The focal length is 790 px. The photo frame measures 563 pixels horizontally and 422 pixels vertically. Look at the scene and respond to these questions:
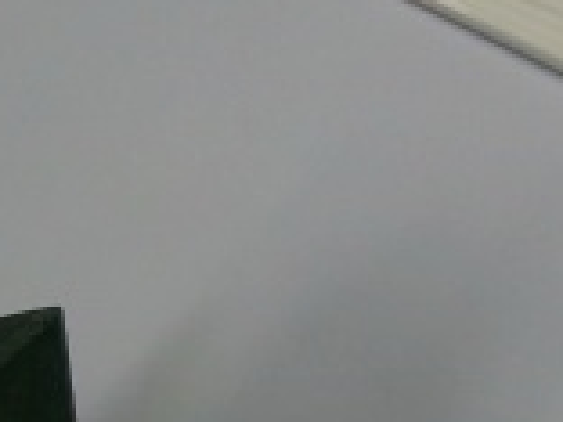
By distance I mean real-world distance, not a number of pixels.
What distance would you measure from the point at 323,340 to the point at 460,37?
0.100 meters

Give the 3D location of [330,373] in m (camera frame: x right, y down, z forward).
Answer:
(0.010, 0.032, 0.152)

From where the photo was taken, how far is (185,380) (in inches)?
6.07

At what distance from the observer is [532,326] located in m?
0.156

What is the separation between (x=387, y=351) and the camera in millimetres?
155

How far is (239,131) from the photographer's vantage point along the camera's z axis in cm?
19.4

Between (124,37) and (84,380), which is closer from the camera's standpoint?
(84,380)

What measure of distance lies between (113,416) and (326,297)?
48mm

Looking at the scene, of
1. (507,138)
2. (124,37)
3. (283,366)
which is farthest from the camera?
(124,37)

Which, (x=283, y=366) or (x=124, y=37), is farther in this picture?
(x=124, y=37)

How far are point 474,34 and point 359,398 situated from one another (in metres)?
0.112

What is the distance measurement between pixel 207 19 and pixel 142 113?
0.037 meters

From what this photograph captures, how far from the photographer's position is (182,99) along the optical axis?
20.2 centimetres

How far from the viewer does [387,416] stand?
14.6 centimetres

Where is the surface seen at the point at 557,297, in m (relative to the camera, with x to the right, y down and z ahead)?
(0.059, 0.018, 0.159)

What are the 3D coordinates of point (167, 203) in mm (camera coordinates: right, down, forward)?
(-25, -1, 182)

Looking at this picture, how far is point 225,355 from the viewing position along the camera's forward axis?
0.515 ft

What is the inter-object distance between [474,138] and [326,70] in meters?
0.043

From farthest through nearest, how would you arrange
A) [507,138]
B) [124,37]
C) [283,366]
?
[124,37], [507,138], [283,366]

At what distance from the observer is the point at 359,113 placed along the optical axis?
0.643 ft

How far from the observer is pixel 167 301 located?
0.544 feet

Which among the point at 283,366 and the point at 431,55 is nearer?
the point at 283,366
